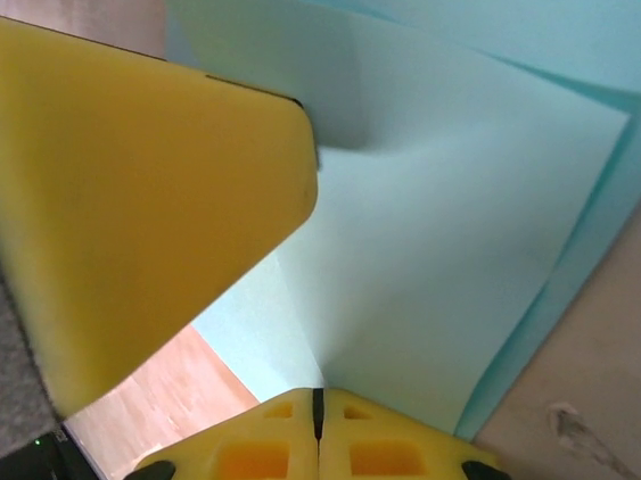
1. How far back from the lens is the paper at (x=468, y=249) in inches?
roughly 2.4in
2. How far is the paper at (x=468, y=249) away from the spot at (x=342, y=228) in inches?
roughly 0.9in
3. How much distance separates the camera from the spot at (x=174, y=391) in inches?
roughly 6.2in
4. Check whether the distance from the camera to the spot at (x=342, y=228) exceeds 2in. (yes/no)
yes
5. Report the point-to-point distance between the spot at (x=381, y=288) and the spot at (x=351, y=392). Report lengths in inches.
roughly 1.0in
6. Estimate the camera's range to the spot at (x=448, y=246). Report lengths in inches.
roughly 2.5in
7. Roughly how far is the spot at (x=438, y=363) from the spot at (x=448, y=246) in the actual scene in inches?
roughly 0.8in
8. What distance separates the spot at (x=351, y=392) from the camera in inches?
roughly 3.4in
